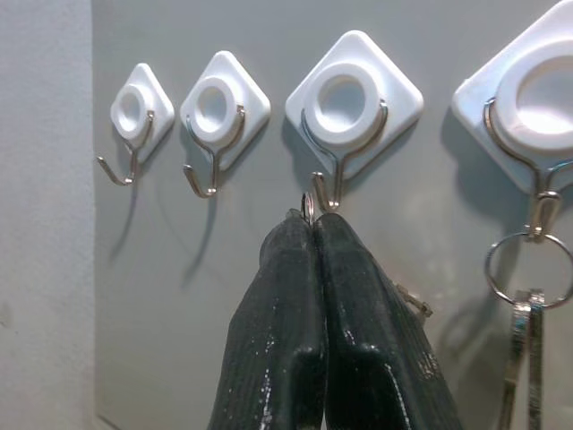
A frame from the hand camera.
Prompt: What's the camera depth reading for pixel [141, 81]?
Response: 19.3 centimetres

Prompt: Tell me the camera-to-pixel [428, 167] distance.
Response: 11.8 centimetres

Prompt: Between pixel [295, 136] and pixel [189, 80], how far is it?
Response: 6.8 centimetres

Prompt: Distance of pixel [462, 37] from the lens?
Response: 10.9 centimetres

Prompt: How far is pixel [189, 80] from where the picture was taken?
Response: 17.5 centimetres

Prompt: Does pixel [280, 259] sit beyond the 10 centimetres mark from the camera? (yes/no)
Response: no

